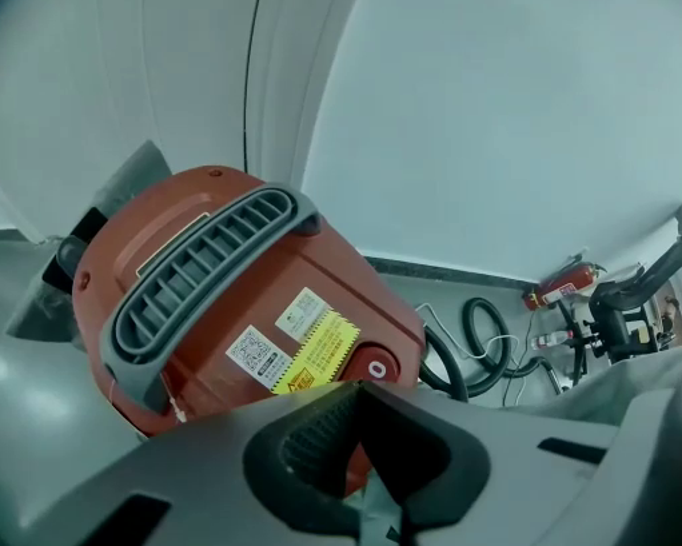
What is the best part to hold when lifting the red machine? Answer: The grey handle on top
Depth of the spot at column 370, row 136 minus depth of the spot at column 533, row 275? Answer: -47.1 cm
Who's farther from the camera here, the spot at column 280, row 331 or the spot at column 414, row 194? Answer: The spot at column 414, row 194
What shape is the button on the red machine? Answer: Round
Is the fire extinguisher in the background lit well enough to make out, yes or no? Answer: Yes
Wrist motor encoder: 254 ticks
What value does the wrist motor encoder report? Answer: The wrist motor encoder reports 254 ticks.
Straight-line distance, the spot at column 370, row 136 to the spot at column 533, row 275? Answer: 105.3 cm
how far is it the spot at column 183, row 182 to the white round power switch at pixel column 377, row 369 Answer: 19.1 cm
